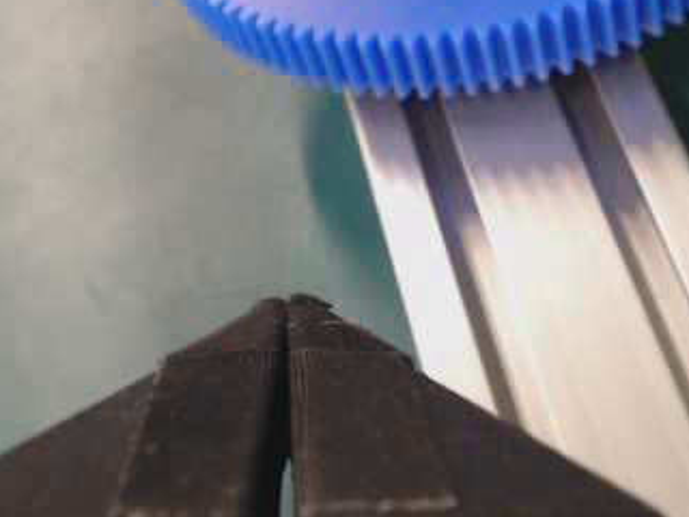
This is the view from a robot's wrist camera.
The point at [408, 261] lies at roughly 26.9 centimeters from the camera.
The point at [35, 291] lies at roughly 32.8 centimeters from the camera.
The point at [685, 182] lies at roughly 26.4 centimeters from the camera.
